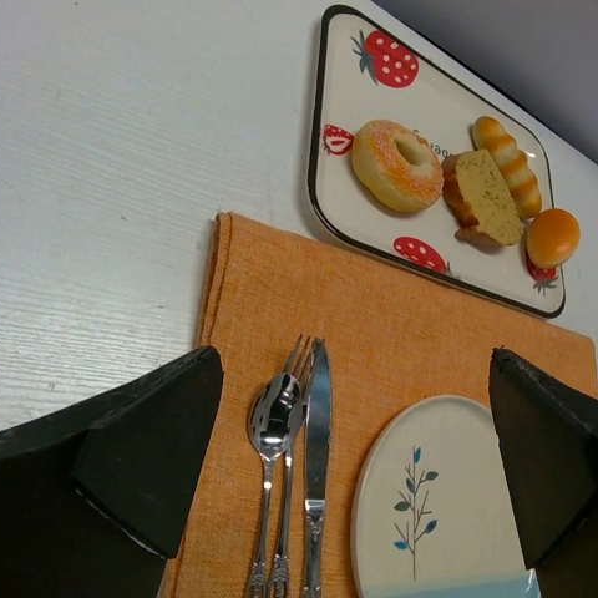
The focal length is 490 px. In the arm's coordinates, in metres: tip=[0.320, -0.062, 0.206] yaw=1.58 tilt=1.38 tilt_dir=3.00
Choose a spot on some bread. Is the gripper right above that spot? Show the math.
Bread: at (477, 199)
Where the gripper would land: (164, 436)
Error right in the picture ≈ 0.259 m
Error up in the picture ≈ 0.266 m
Picture right, in the arm's axes = (cos(yaw), sin(yaw)) = (cos(1.58), sin(1.58)) = (-0.009, 1.000)
Picture up, in the arm's axes = (-sin(yaw), cos(yaw)) = (-1.000, -0.009)
Move = error right × picture right + error up × picture up = 0.259 × (-0.009, 1.000) + 0.266 × (-1.000, -0.009) = (-0.268, 0.257) m
New position = tip + move = (0.320, -0.062) + (-0.268, 0.257) = (0.052, 0.195) m
Distance to move = √((-0.268)² + 0.257²) = 0.371 m
Lined up (within 0.02 m)? 0.371 ≥ 0.02, so no
